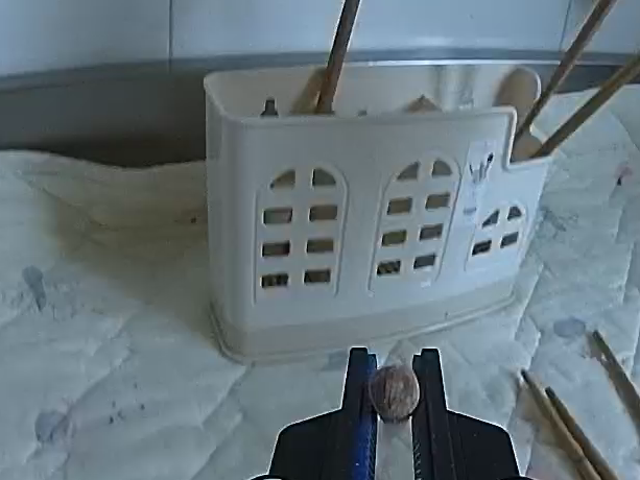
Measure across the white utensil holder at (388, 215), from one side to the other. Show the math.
Actual size: about 15.3 cm
Edges: (372, 64), (384, 337)
Size in the image = sqrt((384 - 372)^2 + (337 - 64)^2) = 273 px
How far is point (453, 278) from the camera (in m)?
0.370
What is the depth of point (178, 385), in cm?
31.2
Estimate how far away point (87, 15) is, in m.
0.365
